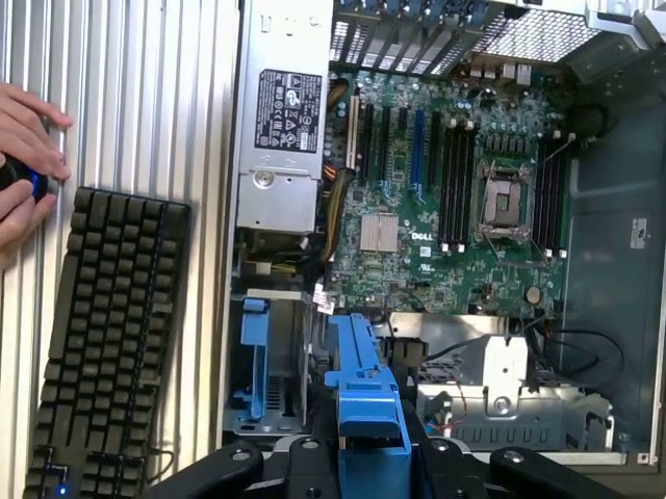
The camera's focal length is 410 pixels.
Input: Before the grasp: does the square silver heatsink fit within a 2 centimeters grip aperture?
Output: no
